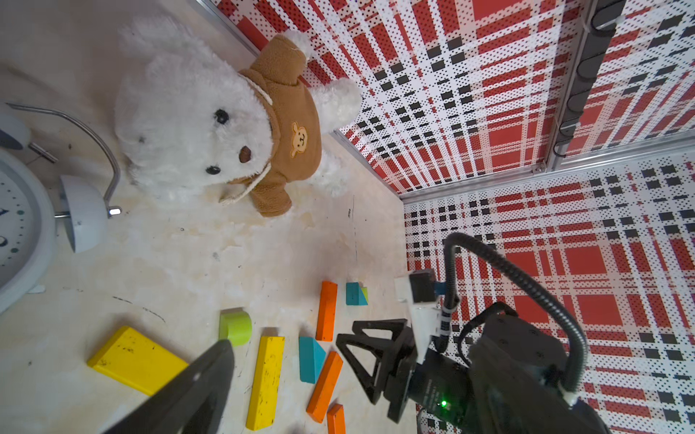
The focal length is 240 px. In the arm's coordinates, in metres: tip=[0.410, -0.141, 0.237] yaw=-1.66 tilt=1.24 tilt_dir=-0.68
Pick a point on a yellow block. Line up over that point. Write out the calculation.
Yellow block: pixel (131, 359)
Spot straight below the gripper: (131, 344)
Error right in the picture ≈ 0.004 m
Error up in the picture ≈ -0.010 m
Picture right, in the arm's axes = (cos(yaw), sin(yaw)) = (cos(-1.66), sin(-1.66)) = (-0.089, -0.996)
Picture up, in the arm's axes = (-sin(yaw), cos(yaw)) = (0.996, -0.089)
Move = error right × picture right + error up × picture up = 0.004 × (-0.089, -0.996) + (-0.010) × (0.996, -0.089) = (-0.010, -0.003) m
New position = tip + move = (0.410, -0.141) + (-0.010, -0.003) = (0.400, -0.144) m
Length of the move = √((-0.010)² + (-0.003)²) = 0.010 m
Lined up to begin with (within 0.02 m)? 0.010 < 0.02, so yes
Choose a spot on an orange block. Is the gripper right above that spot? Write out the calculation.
Orange block: pixel (329, 288)
Spot straight below the gripper: (131, 344)
Error right in the picture ≈ 0.259 m
Error up in the picture ≈ 0.075 m
Picture right, in the arm's axes = (cos(yaw), sin(yaw)) = (cos(-1.66), sin(-1.66)) = (-0.089, -0.996)
Picture up, in the arm's axes = (-sin(yaw), cos(yaw)) = (0.996, -0.089)
Move = error right × picture right + error up × picture up = 0.259 × (-0.089, -0.996) + 0.075 × (0.996, -0.089) = (0.052, -0.265) m
New position = tip + move = (0.410, -0.141) + (0.052, -0.265) = (0.462, -0.406) m
Length of the move = √(0.052² + (-0.265)²) = 0.270 m
Lined up (within 0.02 m)? 0.270 ≥ 0.02, so no
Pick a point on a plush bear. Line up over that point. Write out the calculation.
Plush bear: pixel (211, 124)
Spot straight below the gripper: (131, 344)
Error right in the picture ≈ -0.021 m (measured parallel to the ground, though from here the point appears right of the landing spot)
Error up in the picture ≈ 0.155 m
Picture right, in the arm's axes = (cos(yaw), sin(yaw)) = (cos(-1.66), sin(-1.66)) = (-0.089, -0.996)
Picture up, in the arm's axes = (-sin(yaw), cos(yaw)) = (0.996, -0.089)
Move = error right × picture right + error up × picture up = -0.021 × (-0.089, -0.996) + 0.155 × (0.996, -0.089) = (0.156, 0.007) m
New position = tip + move = (0.410, -0.141) + (0.156, 0.007) = (0.566, -0.134) m
Length of the move = √(0.156² + 0.007²) = 0.156 m
Lined up to begin with (within 0.02 m)? 0.156 ≥ 0.02, so no
